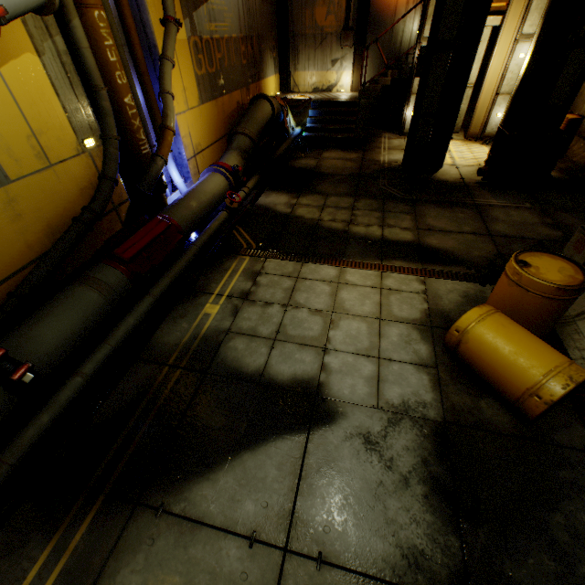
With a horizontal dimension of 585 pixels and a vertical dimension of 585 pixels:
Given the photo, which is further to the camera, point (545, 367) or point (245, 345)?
point (245, 345)

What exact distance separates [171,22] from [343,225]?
5524 mm

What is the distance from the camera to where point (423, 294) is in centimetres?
497

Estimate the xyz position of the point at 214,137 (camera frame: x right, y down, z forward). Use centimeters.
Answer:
(-241, -478, 902)

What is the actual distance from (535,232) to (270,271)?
229 inches

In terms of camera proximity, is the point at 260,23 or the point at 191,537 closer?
the point at 191,537

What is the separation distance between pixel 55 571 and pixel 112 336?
2411 millimetres

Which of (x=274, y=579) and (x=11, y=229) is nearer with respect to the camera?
(x=274, y=579)

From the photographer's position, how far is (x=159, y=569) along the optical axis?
8.22 feet

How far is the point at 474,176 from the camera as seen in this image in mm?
8773

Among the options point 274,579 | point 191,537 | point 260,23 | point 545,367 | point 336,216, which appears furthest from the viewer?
point 260,23

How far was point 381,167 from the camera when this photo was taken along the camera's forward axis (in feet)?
31.4

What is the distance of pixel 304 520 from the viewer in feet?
8.94

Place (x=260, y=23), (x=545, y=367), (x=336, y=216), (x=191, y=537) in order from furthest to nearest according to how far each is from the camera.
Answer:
(x=260, y=23)
(x=336, y=216)
(x=545, y=367)
(x=191, y=537)

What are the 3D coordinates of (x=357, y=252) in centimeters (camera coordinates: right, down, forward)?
(133, -81, 597)

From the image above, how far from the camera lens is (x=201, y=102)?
811cm

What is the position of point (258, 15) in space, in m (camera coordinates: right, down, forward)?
(-1.27, -10.28, 10.84)

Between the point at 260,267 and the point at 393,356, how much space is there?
294cm

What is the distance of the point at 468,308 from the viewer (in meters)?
4.70

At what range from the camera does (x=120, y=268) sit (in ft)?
15.1

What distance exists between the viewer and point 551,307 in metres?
3.45

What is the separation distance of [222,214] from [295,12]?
1184 centimetres

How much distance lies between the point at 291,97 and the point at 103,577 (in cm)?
1549
